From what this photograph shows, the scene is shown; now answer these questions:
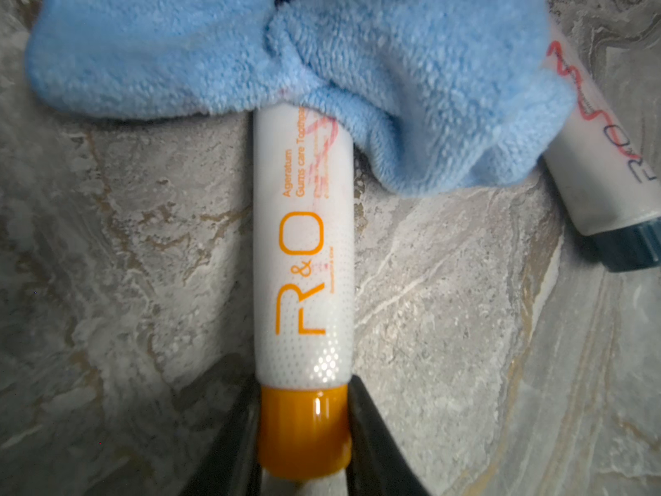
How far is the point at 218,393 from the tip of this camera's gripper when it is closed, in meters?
0.033

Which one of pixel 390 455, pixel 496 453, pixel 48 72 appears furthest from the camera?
pixel 496 453

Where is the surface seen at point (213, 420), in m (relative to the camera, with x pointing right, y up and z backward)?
(-0.041, -0.056, -0.096)

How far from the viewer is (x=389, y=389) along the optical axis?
0.379ft

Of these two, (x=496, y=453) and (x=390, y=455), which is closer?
(x=390, y=455)

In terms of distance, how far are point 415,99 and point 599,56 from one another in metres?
0.196

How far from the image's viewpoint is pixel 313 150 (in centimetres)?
9.3

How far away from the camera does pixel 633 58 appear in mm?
201

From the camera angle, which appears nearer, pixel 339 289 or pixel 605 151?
pixel 339 289

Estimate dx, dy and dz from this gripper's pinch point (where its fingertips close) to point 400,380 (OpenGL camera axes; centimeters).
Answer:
(3.5, -0.3, -2.1)

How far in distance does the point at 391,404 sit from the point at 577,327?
0.345 feet

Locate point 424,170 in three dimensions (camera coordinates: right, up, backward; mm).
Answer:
(32, 25, -99)

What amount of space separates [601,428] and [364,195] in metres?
0.151

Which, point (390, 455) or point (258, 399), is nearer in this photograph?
point (390, 455)

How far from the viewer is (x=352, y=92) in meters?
0.097

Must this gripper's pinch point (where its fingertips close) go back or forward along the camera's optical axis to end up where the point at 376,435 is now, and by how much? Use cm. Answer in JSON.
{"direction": "back", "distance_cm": 2.6}

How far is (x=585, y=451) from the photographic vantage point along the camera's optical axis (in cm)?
13.8

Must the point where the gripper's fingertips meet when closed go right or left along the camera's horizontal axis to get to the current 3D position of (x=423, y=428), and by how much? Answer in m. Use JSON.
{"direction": "right", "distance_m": 0.045}

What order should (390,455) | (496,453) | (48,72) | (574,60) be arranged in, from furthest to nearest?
(574,60), (496,453), (48,72), (390,455)

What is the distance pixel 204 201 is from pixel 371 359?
0.089 metres

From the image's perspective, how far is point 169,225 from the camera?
3.98 inches

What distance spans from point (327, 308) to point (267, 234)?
0.029 meters

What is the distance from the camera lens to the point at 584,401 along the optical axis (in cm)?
14.2

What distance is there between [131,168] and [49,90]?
0.034 meters

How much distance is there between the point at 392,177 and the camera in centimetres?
11.1

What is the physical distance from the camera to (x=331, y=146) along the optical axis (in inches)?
3.74

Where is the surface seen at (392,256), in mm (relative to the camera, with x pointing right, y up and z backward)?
(27, -3, -125)
